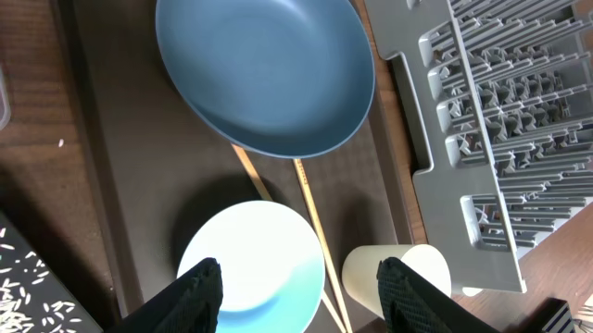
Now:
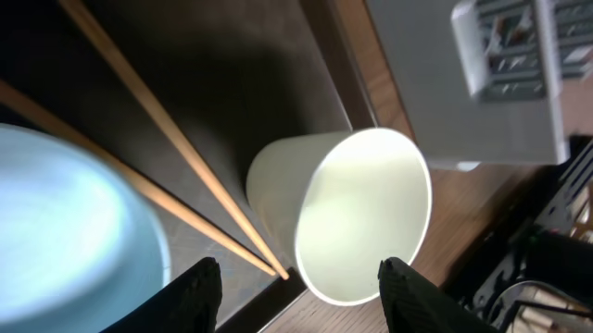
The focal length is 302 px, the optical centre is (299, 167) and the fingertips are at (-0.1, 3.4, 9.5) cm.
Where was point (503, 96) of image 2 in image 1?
[489, 247]
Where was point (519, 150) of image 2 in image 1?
[500, 280]
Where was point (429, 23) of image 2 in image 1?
[448, 200]
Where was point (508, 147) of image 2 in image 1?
[493, 277]
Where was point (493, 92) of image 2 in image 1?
[484, 244]
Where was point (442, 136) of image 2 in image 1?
[453, 266]
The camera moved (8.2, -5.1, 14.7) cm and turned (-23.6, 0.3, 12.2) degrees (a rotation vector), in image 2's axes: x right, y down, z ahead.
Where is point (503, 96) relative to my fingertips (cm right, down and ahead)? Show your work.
Match in image 1: (489, 247)
Lens distortion: small, but the parallax is too slight for a reliable depth
Depth by eye ≈ 18.2 cm
Right of the camera ≈ 12.5 cm
Down from the camera ≈ -4.3 cm
Offset = (right, down, depth) - fingertips = (12.5, -4.3, 18.2) - (-0.1, 3.4, 9.5) = (12.6, -7.7, 8.7) cm
Would the fingertips close on that exact spot? no
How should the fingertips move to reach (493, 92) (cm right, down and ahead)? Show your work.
Match in image 1: (484, 244)
Lens distortion: small, but the parallax is too slight for a reliable depth
Depth by eye ≈ 18.8 cm
Right of the camera = (x - centre x) · depth / focal length = (493 - 299) · 18.8 / 302 = 12.1 cm
Down from the camera = (y - centre y) · depth / focal length = (92 - 167) · 18.8 / 302 = -4.7 cm
Offset = (right, down, depth) - fingertips = (12.1, -4.7, 18.8) - (-0.1, 3.4, 9.5) = (12.2, -8.1, 9.3) cm
Would the fingertips close on that exact spot? no
